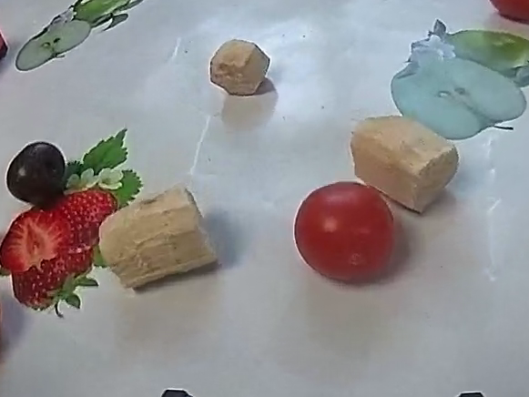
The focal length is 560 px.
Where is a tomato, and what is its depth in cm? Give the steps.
Pixel: (345, 231)
Edges: (294, 232), (400, 232)
Apparent size = 400 - 294 = 106 px
Physical size ≈ 3.4 cm
Depth = focal length * physical size / apparent size = 560 * 3.4 / 106 = 18.0 cm
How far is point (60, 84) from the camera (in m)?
0.290
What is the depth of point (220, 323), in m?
0.183
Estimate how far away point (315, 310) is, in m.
0.182
